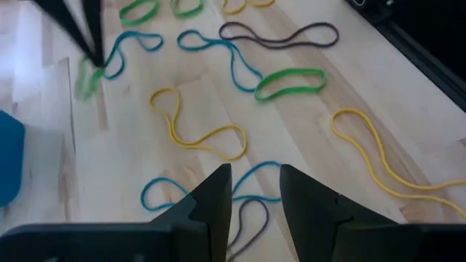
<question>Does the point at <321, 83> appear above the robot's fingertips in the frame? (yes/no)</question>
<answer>Yes.</answer>
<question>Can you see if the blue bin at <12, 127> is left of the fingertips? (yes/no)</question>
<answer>yes</answer>
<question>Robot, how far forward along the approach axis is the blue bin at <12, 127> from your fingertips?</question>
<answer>6.5 in more.</answer>
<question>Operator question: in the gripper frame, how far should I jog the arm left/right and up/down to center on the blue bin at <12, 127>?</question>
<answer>The gripper should go 10.9 in to the left and 1.3 in down.</answer>
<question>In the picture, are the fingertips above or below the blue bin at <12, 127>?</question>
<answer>The fingertips appear below the blue bin at <12, 127> in the picture.</answer>
